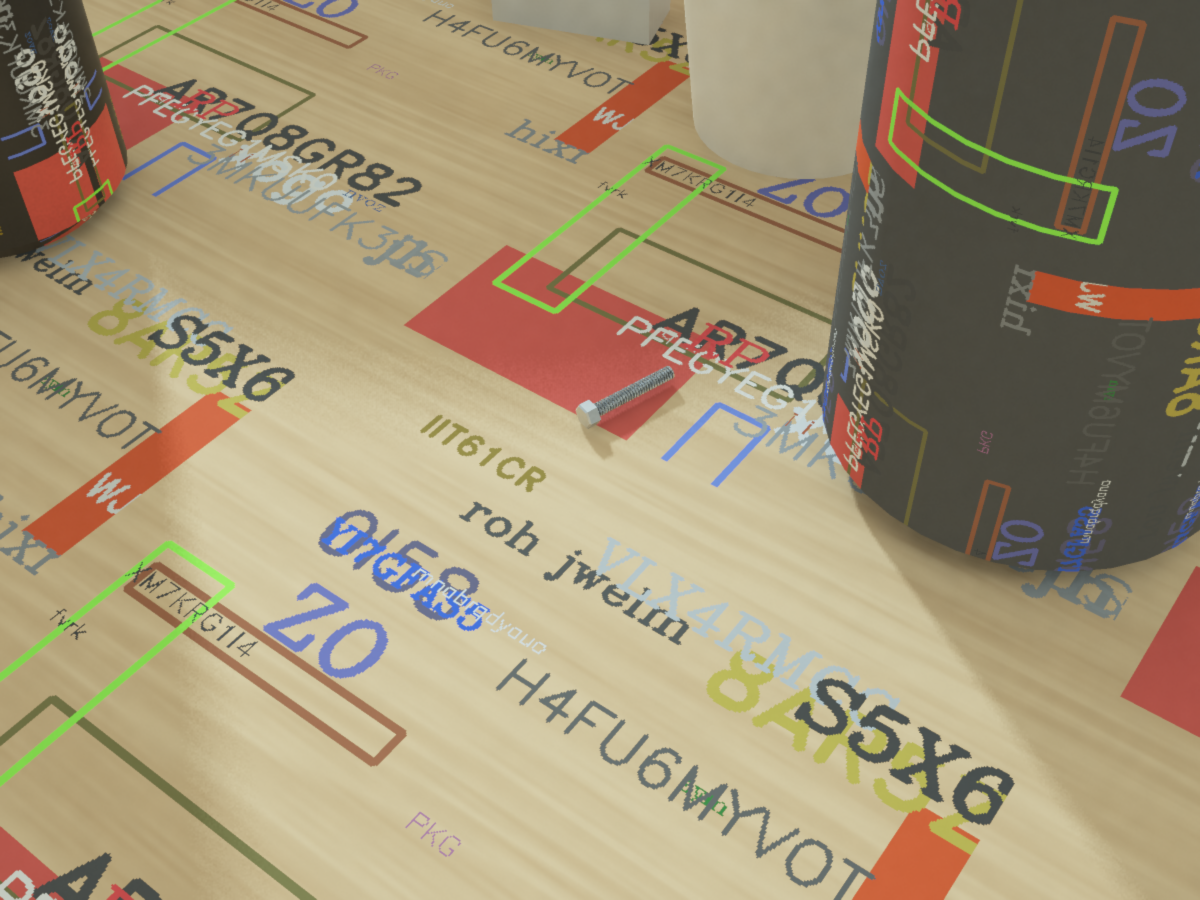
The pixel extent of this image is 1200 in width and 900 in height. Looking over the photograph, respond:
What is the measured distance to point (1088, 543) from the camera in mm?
238

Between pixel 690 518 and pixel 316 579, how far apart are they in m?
0.070

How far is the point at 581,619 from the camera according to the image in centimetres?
24.5

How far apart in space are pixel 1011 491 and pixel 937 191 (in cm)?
5.5

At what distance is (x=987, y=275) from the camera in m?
0.207

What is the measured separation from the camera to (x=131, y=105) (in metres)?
0.364

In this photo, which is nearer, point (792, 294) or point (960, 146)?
point (960, 146)

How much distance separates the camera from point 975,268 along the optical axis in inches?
8.19

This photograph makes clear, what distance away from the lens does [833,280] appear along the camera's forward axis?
0.310 m

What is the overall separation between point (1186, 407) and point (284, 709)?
0.153 m

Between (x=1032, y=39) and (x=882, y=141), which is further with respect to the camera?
(x=882, y=141)

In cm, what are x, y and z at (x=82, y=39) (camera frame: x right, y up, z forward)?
(-11.3, 9.0, 30.6)

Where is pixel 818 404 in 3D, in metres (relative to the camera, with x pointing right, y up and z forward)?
(0.044, 0.009, 0.283)

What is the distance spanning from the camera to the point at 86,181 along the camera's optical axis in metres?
0.316

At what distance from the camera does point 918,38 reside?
0.197 meters

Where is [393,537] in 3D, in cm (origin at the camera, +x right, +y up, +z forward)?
(-3.8, -1.6, 25.9)

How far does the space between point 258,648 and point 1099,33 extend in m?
0.164

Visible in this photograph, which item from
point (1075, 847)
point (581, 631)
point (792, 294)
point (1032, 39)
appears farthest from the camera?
point (792, 294)

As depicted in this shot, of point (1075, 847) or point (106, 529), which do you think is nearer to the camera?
point (1075, 847)

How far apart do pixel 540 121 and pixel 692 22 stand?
0.165 ft

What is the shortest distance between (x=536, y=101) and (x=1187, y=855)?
0.239 metres

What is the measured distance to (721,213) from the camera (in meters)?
0.328

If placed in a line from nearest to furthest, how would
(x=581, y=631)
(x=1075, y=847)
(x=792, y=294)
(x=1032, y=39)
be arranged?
(x=1032, y=39) < (x=1075, y=847) < (x=581, y=631) < (x=792, y=294)
